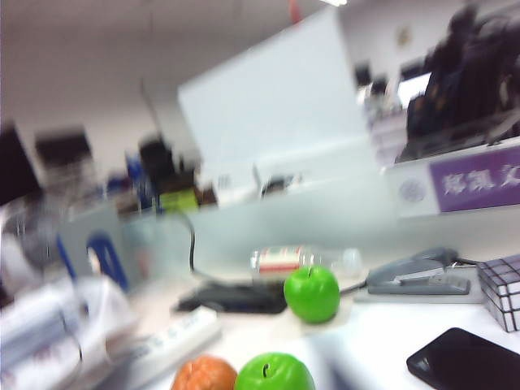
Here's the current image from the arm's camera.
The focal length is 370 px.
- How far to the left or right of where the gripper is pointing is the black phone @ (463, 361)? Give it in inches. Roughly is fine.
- Best guess: 8in right.
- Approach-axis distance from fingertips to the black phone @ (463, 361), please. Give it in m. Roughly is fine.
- 0.17m along the approach axis.
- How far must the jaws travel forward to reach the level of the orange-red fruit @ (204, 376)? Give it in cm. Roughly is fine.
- About 16cm along the axis.
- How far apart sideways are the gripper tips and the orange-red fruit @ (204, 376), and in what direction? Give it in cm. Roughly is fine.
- 6cm left, roughly.
